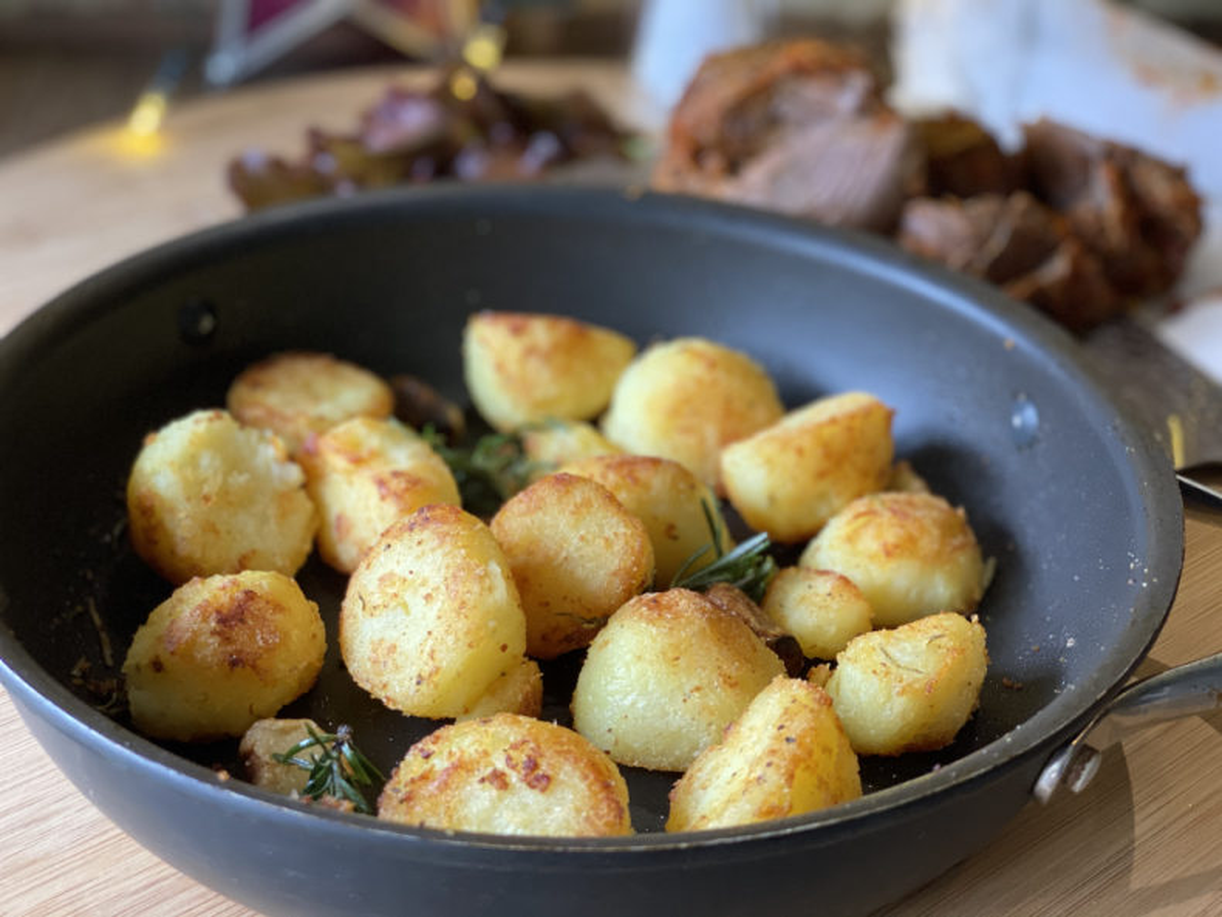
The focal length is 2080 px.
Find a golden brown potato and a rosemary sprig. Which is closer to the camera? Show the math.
Golden brown potato: pixel (508, 781), depth ≈ 42.6 cm
Rosemary sprig: pixel (484, 467), depth ≈ 56.5 cm
Compare the depths: 42.6 < 56.5
Closer to the camera: golden brown potato
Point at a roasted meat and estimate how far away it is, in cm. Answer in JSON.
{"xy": [931, 178], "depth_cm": 73.4}
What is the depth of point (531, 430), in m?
0.585
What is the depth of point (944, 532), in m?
0.525
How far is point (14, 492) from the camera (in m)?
0.515
